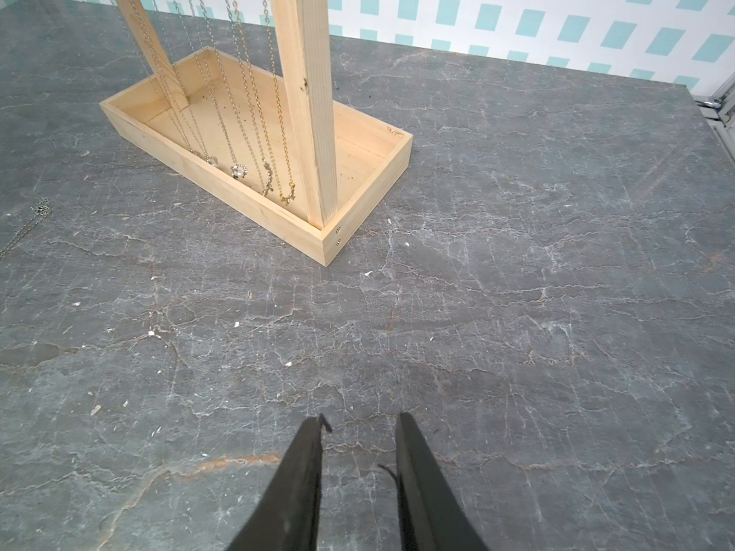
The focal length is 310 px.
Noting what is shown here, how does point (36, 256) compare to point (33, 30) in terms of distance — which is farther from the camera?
point (33, 30)

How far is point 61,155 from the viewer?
33.0 centimetres

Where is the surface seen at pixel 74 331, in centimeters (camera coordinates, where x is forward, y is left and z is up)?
(23.4, 22.9, -4.1)

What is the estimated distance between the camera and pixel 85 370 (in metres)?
0.220

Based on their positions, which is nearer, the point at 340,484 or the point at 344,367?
the point at 340,484

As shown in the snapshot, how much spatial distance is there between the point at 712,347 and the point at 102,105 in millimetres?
612

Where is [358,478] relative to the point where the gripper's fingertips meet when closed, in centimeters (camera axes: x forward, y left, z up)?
(10.2, 0.4, -7.1)

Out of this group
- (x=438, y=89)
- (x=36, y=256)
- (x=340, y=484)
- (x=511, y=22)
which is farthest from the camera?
(x=511, y=22)

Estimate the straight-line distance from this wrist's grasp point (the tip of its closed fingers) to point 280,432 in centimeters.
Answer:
13.5

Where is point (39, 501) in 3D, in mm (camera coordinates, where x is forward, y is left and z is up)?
(183, 198, -127)

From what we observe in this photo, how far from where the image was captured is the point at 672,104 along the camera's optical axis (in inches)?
17.17

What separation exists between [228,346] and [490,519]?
0.673ft

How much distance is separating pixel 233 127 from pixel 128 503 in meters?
0.347

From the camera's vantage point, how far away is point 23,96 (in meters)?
0.383

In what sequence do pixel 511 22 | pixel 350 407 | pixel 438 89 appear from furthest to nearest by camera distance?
pixel 511 22 → pixel 438 89 → pixel 350 407

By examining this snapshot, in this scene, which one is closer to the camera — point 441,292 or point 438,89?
point 441,292

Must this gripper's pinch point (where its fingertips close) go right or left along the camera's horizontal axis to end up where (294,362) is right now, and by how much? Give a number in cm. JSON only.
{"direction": "left", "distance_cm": 5.3}

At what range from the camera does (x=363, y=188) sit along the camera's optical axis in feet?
0.905

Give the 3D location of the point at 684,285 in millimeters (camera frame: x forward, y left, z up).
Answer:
(285, -283, -8)

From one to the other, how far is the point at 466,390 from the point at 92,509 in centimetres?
24.6

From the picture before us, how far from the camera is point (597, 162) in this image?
367 mm

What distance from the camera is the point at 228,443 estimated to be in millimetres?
203

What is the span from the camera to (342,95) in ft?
1.352

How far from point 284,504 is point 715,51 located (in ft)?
2.351

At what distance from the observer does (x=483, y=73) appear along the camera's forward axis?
0.456 m

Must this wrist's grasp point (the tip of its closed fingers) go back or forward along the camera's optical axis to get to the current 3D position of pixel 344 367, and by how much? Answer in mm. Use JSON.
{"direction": "forward", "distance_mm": 136}

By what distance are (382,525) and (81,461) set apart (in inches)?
7.61
